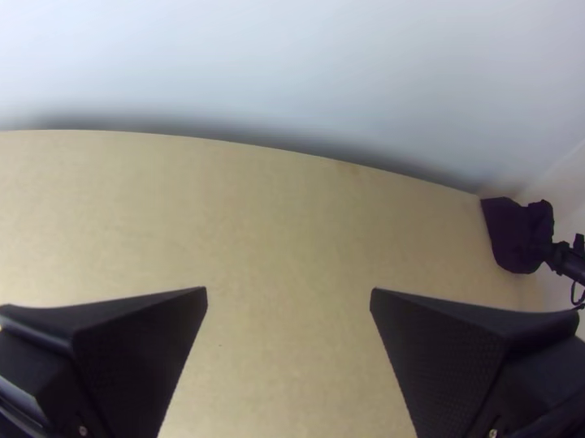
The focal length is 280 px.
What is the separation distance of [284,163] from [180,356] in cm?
32.3

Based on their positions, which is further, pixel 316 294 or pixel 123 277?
pixel 316 294

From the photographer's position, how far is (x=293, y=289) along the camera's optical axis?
0.293 metres

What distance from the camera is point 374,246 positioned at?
36.6 centimetres

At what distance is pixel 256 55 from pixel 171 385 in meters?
0.412

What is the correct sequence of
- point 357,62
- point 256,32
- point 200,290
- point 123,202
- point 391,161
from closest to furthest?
point 200,290 < point 123,202 < point 256,32 < point 357,62 < point 391,161

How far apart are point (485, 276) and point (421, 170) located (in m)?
0.328

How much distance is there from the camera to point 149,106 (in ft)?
1.323

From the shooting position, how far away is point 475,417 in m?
0.042

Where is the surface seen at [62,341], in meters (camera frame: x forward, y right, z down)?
(0.034, -0.042, 0.022)

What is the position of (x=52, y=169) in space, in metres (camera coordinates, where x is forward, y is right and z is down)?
(0.243, -0.291, -0.063)

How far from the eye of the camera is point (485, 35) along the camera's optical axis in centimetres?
31.5

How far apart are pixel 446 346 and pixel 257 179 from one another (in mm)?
311

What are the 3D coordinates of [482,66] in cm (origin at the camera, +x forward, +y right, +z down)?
(37.7, 35.6, -28.7)

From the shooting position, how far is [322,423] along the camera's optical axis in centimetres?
22.8

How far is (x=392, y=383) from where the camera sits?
0.277 meters

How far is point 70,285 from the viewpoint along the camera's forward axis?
7.99 inches

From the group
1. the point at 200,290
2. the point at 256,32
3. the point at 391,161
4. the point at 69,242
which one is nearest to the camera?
the point at 200,290

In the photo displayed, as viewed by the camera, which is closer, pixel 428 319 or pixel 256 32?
pixel 428 319

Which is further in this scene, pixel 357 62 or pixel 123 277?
pixel 357 62

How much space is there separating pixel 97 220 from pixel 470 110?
677mm

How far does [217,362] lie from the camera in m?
0.228

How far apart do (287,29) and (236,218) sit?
27.2 cm
